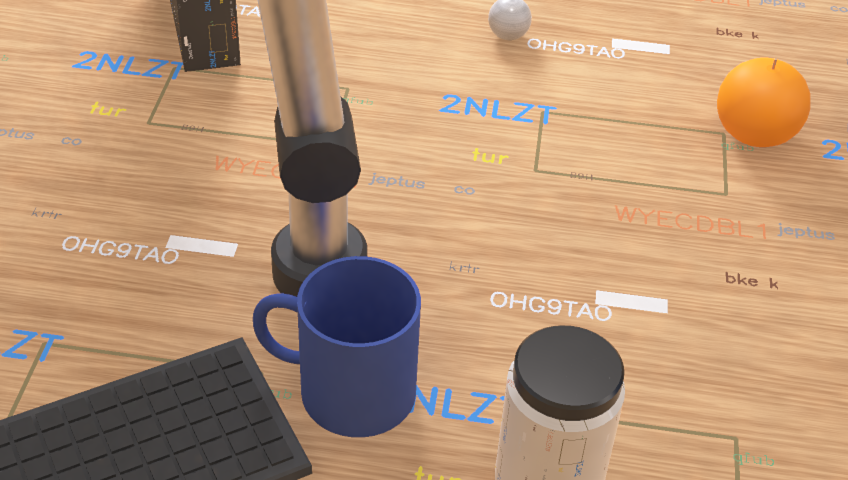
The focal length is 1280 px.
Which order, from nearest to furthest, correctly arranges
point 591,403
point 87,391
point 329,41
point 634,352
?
point 591,403
point 329,41
point 87,391
point 634,352

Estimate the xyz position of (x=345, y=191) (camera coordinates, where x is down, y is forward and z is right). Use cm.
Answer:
(-3.5, 92.7, -5.7)

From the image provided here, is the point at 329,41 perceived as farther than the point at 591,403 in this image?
Yes

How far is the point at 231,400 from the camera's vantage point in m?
0.914

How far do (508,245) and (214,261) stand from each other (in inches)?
9.50

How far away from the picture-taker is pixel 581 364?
0.807 metres

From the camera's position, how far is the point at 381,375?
2.865 feet

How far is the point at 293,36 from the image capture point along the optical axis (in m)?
0.838

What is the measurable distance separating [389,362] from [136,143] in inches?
15.48

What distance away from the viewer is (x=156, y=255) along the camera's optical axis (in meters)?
1.039

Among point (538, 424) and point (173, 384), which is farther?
point (173, 384)

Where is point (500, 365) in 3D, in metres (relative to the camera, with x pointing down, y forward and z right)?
(0.095, 0.970, 0.058)

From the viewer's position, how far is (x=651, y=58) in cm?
125.9

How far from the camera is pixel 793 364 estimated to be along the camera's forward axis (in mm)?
982

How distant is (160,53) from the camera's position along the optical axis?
4.045ft

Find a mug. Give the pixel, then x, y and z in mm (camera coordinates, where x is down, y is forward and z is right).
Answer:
(345, 371), at (89, 866, -53)

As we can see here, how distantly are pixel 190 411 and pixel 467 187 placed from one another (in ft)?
1.096

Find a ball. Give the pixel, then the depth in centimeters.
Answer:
[509, 19], 124.0 centimeters

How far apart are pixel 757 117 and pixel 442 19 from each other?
34.3 cm
